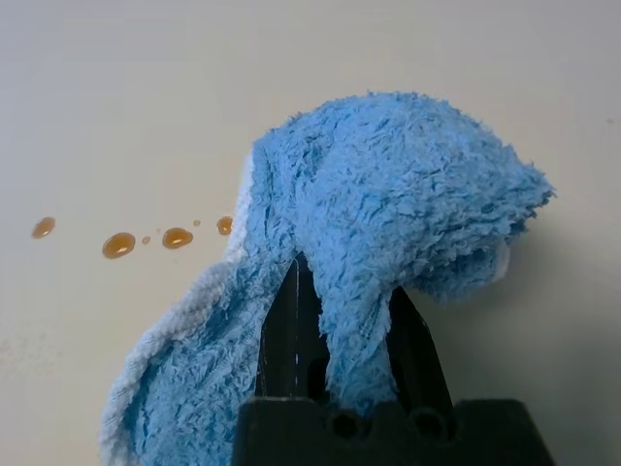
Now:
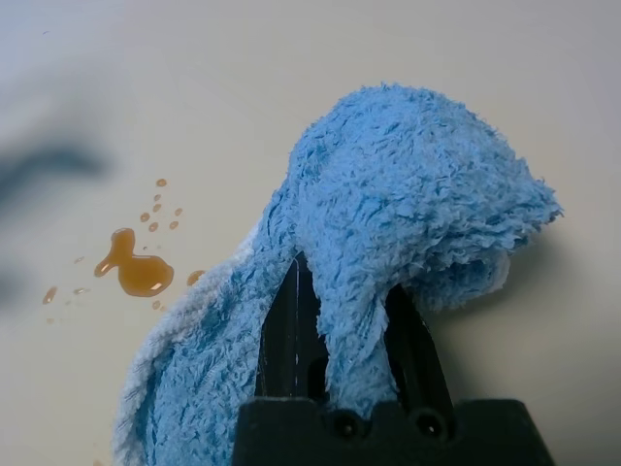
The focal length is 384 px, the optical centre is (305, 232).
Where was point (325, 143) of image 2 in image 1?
moved
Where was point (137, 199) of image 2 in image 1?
out of view
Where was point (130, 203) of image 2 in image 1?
out of view
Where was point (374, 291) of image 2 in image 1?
moved
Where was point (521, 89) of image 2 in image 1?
[132, 100]
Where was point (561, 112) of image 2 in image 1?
[146, 108]
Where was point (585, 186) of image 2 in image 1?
[147, 143]
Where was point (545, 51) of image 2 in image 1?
[146, 76]
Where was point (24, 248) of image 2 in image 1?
out of view
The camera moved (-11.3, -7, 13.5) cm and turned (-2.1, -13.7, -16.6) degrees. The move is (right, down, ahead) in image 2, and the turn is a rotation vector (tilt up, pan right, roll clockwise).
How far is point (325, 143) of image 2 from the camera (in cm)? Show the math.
Same point in image 1: it moved, so can't triangulate
Depth by eye ≈ 10.6 cm
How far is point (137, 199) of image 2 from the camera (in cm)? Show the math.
Same point in image 1: out of view, so can't triangulate
Depth by eye ≈ 20.2 cm
